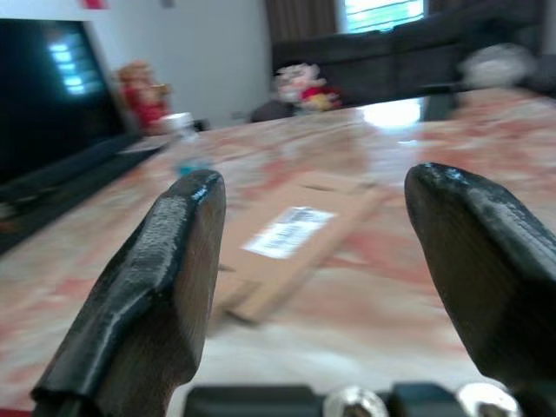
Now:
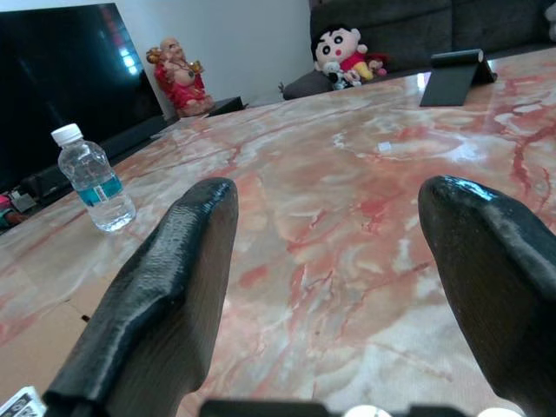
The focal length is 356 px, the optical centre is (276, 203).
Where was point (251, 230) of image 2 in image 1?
[343, 193]
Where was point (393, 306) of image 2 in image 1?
hidden
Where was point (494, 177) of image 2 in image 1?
[504, 156]
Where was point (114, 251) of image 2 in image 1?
hidden
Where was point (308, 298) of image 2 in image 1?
hidden
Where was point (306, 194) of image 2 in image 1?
[370, 171]
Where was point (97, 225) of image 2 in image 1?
hidden
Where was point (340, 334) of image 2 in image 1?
hidden
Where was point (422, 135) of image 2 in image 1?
[436, 135]
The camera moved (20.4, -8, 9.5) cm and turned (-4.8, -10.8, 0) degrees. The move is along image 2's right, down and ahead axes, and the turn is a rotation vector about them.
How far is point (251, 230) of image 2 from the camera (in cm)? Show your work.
Same point in image 1: (343, 193)
Lens distortion: small
With the camera's turn undone = (343, 193) rotated by (4.8, 10.8, 0) degrees = (417, 162)
Disparity in x = 417 - 251 = 166 px
Pixels from centre = 417 - 276 = 141 px
Depth = (focal length * move right - pixels from centre * move ahead) / disparity = (356 * 20.4 - 141 * 9.5) / 166 = (7262.4 - 1339.5) / 166 = 5922.9 / 166 = 35.7 cm
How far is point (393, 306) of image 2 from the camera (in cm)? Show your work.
Same point in image 1: hidden, so can't triangulate
Estimated depth ≈ 22.3 cm
